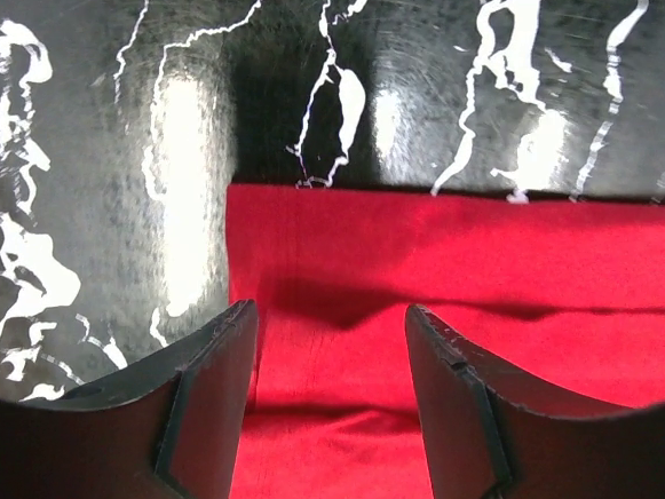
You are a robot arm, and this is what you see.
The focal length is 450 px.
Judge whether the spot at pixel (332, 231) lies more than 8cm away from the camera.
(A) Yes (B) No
A
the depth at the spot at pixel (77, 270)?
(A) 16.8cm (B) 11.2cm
A
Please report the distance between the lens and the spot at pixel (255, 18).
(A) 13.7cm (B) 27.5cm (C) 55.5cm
A
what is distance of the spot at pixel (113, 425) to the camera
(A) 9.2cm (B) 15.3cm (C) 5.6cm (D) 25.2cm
C
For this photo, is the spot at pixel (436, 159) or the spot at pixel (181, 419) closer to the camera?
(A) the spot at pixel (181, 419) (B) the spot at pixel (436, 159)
A
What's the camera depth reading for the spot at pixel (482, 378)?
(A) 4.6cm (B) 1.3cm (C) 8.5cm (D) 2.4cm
C
